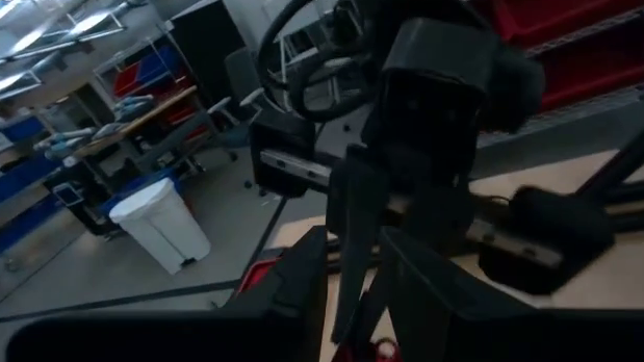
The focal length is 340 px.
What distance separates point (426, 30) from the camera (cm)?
15.2 cm

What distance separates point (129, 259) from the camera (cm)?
314.4 cm

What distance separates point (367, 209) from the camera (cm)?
15.7 cm

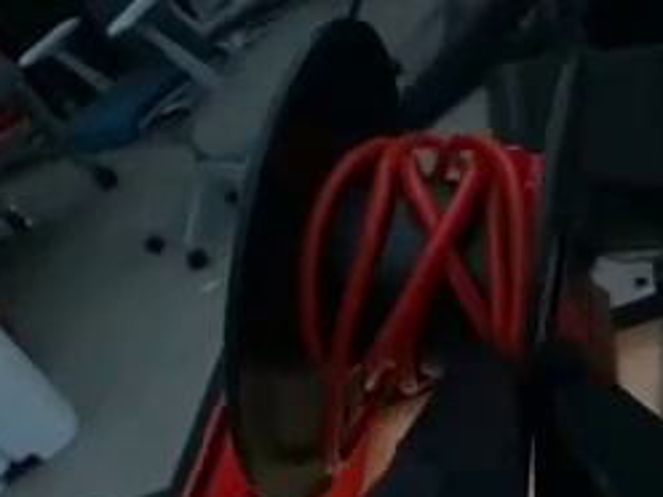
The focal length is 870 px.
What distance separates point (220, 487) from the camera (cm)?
60.0 cm

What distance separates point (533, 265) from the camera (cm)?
10.8 cm

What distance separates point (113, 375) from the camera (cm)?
277.7 cm

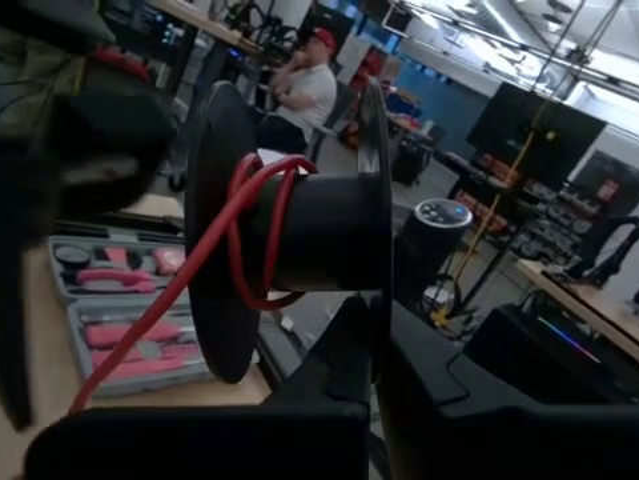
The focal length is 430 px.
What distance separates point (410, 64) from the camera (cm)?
527.5 cm

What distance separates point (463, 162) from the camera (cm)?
262.4 cm

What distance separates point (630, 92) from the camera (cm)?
440.7 cm

